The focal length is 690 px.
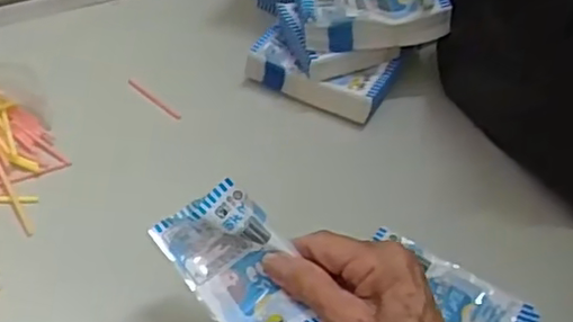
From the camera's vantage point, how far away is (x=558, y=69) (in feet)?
1.354

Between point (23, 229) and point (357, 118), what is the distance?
25.5cm

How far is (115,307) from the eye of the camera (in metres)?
0.445

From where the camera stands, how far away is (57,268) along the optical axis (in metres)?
0.459

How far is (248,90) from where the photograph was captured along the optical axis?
55.6 centimetres

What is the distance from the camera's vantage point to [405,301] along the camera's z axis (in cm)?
33.7

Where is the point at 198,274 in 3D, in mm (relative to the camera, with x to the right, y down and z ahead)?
(-48, 62, 374)

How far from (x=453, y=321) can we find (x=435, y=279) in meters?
0.029

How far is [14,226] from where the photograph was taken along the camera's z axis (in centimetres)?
47.1

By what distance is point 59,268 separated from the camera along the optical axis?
1.507ft

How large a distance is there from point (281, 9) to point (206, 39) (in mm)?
69

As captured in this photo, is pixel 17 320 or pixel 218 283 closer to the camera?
pixel 218 283

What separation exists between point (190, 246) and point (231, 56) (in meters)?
0.224

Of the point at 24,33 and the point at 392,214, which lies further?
the point at 24,33

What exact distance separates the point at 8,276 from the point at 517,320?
1.073 feet

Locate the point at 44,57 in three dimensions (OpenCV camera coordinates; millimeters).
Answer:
(-222, -95, 619)

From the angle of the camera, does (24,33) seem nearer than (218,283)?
No

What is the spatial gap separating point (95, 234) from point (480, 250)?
0.269 meters

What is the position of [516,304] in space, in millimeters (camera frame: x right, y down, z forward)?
(139, 87, 431)

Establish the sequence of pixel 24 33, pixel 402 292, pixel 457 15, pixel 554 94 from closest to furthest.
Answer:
pixel 402 292 → pixel 554 94 → pixel 457 15 → pixel 24 33

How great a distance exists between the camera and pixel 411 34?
50.9 centimetres

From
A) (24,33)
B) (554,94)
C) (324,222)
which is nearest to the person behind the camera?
(554,94)

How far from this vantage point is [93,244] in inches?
18.51
